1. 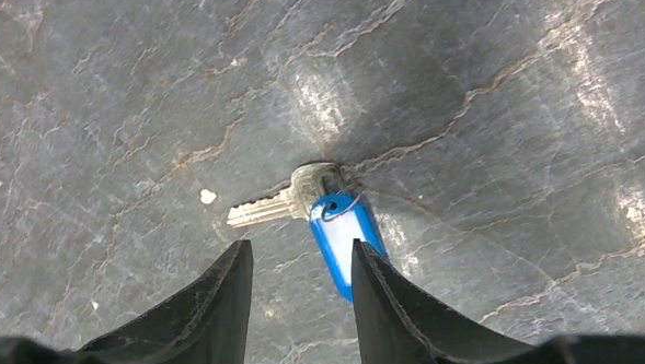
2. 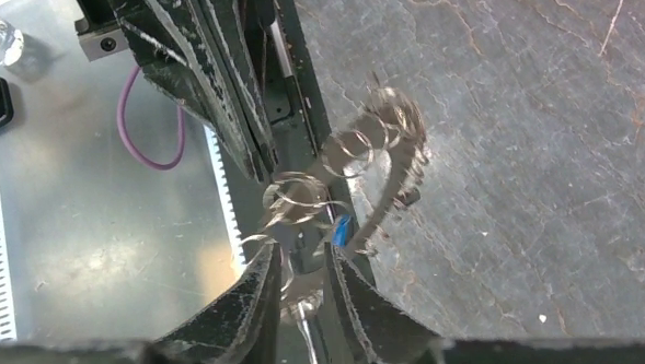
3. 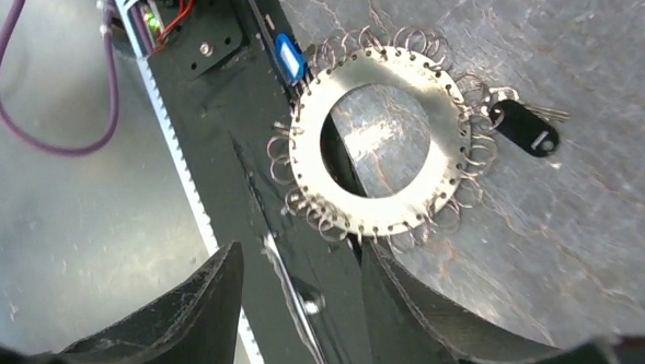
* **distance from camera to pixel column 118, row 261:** 461 millimeters
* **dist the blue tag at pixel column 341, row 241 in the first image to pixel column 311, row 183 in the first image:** 24 millimeters
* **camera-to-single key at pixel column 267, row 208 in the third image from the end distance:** 180 millimeters
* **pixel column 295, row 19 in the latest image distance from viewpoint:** 388 millimeters
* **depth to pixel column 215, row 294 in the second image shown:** 557 millimeters
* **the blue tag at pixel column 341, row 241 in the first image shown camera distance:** 171 millimeters
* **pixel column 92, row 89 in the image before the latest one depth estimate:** 660 millimeters
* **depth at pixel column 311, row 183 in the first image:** 170 millimeters
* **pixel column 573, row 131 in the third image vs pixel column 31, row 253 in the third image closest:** pixel column 573, row 131 in the third image
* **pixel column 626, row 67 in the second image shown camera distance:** 490 millimeters
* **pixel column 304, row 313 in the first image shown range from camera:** 194 millimeters
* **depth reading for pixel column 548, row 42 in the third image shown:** 311 millimeters
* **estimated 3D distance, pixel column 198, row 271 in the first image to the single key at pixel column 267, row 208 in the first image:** 50 millimeters
